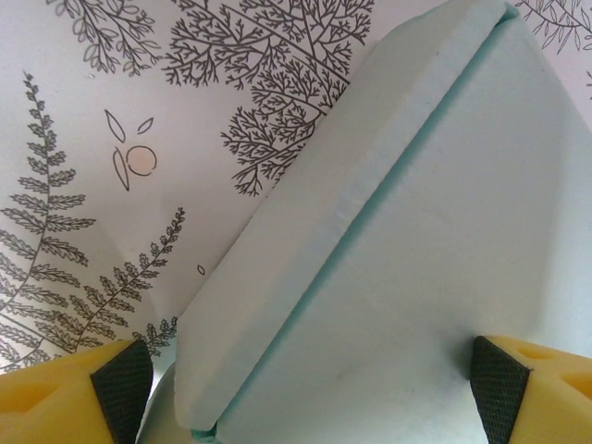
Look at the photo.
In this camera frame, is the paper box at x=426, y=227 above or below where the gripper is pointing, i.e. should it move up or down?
Camera frame says up.
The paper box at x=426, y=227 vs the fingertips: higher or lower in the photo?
The paper box at x=426, y=227 is higher in the photo.
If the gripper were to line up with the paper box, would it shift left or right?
Right, as far as I can tell.
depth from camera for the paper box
Close to 0.080 meters.
